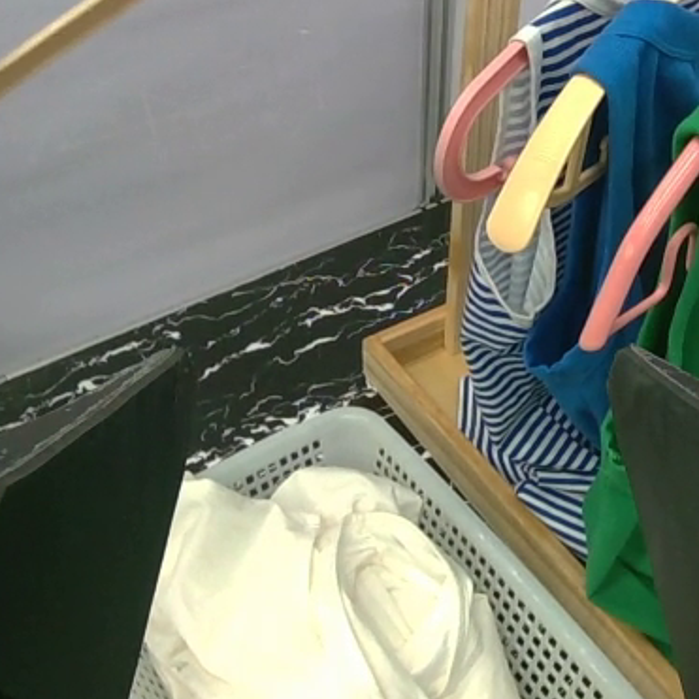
The striped cloth at (513, 419) reaches the white garment at (311, 598) after moving, by the camera's directions, 14 centimeters left, 11 centimeters down and 6 centimeters back.
The correct sideways move for the gripper to avoid the white basket at (562, 673) is to the left.
